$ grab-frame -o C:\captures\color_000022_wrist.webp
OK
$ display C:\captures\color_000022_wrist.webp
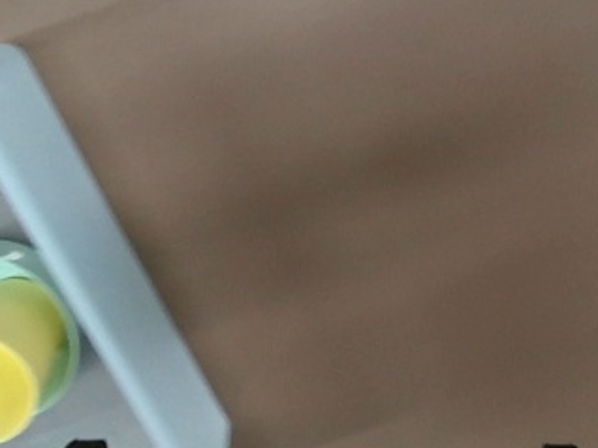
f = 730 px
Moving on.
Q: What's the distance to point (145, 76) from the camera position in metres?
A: 0.452
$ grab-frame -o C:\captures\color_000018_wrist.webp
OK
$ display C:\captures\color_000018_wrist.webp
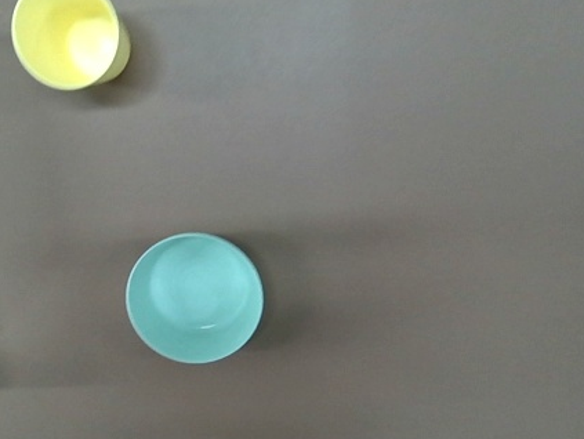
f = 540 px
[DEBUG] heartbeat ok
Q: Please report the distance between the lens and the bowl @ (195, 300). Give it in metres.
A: 0.509
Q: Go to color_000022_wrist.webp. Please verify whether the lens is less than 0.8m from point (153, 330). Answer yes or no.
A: Yes.
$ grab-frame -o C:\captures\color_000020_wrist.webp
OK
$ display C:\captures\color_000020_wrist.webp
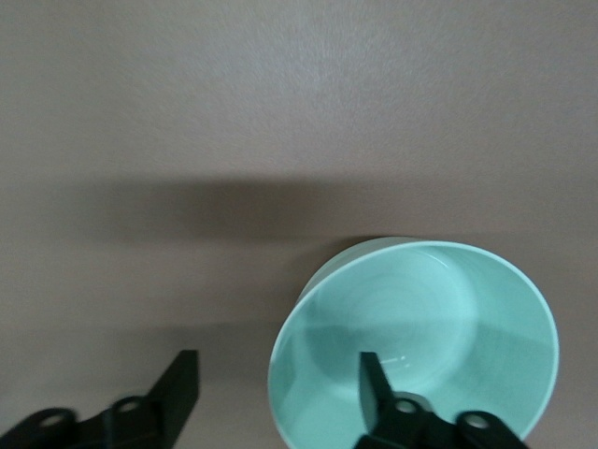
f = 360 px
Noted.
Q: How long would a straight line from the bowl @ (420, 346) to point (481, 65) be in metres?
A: 0.144
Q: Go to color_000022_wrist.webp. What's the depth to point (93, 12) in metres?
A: 0.439
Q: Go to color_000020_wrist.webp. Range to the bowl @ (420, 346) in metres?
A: 0.199
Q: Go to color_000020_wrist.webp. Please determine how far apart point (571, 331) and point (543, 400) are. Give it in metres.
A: 0.071
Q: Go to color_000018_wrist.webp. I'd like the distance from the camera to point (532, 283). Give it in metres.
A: 0.529
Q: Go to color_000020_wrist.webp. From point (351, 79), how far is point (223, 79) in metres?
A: 0.057
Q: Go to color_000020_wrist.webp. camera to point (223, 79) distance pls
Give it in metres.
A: 0.158
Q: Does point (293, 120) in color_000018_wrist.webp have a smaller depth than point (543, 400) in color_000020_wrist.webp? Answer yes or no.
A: No.
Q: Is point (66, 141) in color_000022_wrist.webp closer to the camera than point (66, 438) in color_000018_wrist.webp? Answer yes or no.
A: Yes.
